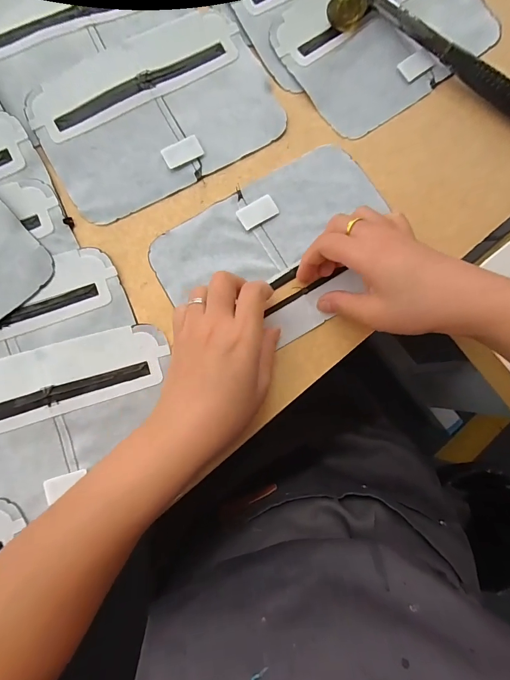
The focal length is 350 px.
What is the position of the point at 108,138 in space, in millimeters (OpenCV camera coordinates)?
(-123, -168, 292)

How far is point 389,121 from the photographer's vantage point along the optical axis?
0.311 m

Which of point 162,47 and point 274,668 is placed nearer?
point 274,668

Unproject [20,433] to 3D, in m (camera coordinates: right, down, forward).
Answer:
(-0.176, 0.070, 0.259)

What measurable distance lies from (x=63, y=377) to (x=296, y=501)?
0.807 ft

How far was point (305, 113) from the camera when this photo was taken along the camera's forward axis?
0.309 metres

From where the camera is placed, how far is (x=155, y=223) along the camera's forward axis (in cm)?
29.1

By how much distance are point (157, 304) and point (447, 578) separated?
1.225 ft

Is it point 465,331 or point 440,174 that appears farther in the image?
point 440,174

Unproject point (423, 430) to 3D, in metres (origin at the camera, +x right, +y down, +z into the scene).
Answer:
(0.463, 0.249, 0.967)

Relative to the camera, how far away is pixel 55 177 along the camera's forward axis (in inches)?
11.14

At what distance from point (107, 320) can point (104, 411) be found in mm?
71

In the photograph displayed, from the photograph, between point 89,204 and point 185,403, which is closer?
point 185,403

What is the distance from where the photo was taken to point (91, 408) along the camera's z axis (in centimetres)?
26.5

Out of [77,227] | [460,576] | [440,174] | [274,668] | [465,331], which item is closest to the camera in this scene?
[274,668]

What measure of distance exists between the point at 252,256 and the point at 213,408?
13.7 centimetres

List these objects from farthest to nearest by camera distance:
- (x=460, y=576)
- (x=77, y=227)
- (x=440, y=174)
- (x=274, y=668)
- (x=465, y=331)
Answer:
1. (x=460, y=576)
2. (x=440, y=174)
3. (x=77, y=227)
4. (x=465, y=331)
5. (x=274, y=668)

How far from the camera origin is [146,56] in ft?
0.970

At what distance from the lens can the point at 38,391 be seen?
0.258 m

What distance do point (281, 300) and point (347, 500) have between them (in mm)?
215

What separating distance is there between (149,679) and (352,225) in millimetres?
303

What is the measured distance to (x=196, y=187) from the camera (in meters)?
0.296

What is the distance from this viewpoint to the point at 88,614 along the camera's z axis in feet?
0.686
